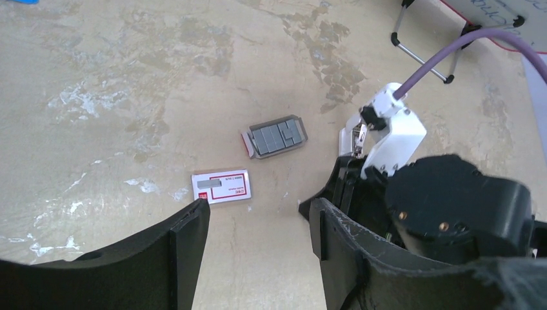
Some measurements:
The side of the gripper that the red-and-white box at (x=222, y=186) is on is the left.
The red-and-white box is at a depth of 0.335m.
